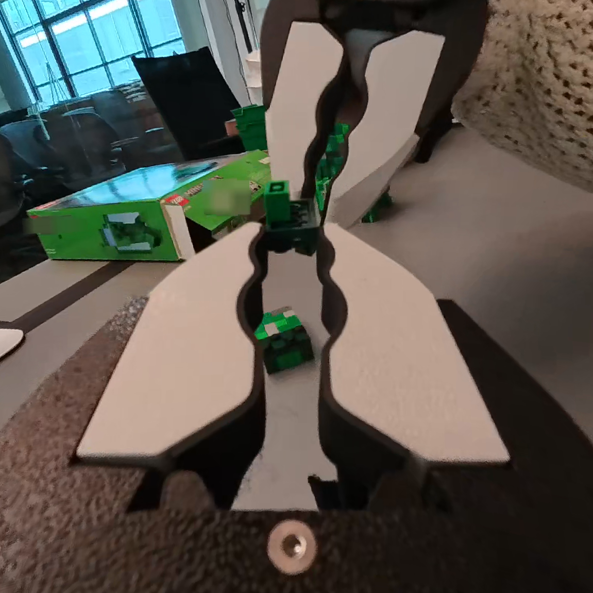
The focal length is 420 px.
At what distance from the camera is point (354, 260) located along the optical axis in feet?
0.354

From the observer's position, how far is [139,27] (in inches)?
175.13

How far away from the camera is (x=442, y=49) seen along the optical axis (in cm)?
15.4

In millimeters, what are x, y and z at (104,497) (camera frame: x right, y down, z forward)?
(-27, 27, 60)

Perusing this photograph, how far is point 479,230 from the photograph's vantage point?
15.10 inches

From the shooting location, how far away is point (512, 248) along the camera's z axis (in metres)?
0.342

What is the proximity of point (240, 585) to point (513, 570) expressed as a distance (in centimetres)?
3.1

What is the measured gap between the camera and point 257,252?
0.381 ft

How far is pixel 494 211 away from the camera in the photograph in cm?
41.3

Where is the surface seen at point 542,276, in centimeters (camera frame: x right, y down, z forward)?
(17.5, -1.7, 29.9)

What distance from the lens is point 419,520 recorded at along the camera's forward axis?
0.056 m

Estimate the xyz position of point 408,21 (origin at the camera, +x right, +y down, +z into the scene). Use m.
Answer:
(0.045, -0.112, 0.159)

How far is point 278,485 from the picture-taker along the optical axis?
0.201 meters
